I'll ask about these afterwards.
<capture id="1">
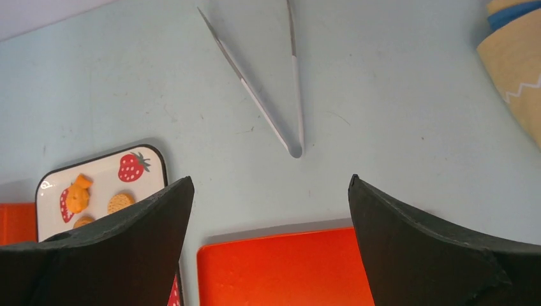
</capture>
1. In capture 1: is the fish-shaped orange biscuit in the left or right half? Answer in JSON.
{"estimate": "left"}
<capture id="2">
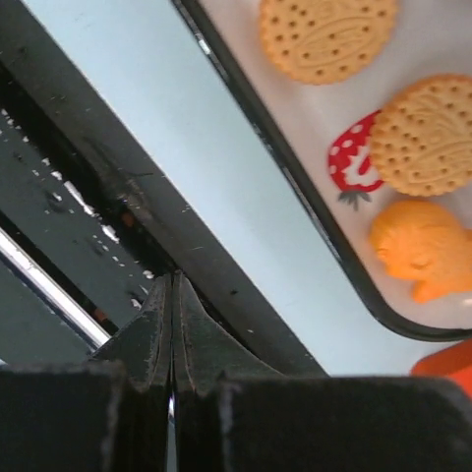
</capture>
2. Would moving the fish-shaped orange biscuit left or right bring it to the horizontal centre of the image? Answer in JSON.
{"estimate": "left"}
